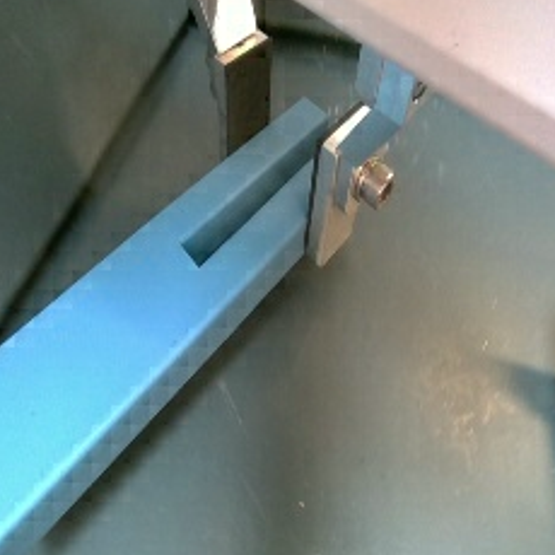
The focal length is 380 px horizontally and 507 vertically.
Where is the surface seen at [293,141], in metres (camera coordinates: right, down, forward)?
(0.007, -0.044, 0.162)

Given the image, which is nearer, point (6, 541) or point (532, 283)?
point (6, 541)

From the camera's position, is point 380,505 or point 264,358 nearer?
point 380,505

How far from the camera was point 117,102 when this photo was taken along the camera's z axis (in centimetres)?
19.0

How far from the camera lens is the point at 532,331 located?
152 millimetres

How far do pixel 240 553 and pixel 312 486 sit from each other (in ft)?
0.09

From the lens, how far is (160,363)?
0.376 ft

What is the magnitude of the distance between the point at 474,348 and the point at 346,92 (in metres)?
0.13

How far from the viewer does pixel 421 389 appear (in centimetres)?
14.0

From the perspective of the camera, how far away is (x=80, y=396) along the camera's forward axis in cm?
10.7

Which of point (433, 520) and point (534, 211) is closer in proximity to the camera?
point (433, 520)

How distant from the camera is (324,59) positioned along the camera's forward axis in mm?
232

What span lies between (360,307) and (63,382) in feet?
0.35

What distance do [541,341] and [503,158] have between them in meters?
0.08

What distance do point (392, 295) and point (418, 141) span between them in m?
0.08

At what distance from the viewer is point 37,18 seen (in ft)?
0.54

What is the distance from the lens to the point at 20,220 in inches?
5.82

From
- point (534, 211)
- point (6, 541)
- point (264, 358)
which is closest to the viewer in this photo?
point (6, 541)

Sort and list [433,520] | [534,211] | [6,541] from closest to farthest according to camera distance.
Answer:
[6,541], [433,520], [534,211]

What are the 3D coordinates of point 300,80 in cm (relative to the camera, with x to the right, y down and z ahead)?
(1.3, -8.7, 22.2)

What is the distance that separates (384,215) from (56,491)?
0.15 metres

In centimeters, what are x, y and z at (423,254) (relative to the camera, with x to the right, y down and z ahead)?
(6.3, -0.8, 16.7)

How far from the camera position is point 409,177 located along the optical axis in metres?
0.19
